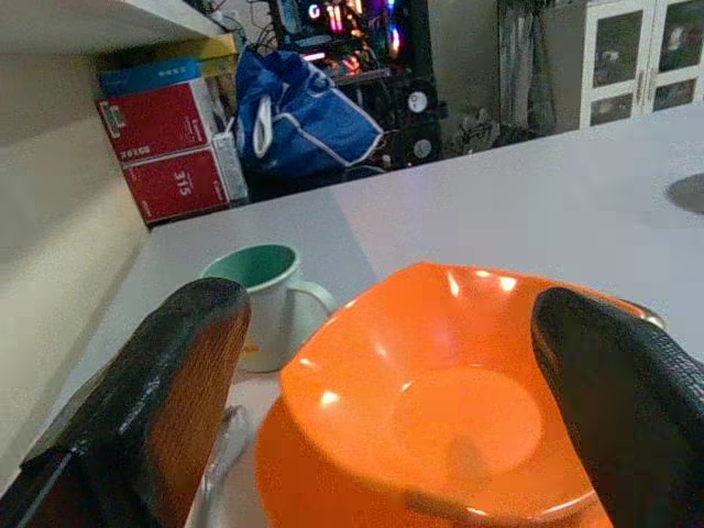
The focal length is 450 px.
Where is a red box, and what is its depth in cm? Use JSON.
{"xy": [179, 184], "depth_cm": 75.2}
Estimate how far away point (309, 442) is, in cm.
20.8
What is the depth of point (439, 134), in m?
1.067
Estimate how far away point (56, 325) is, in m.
0.453
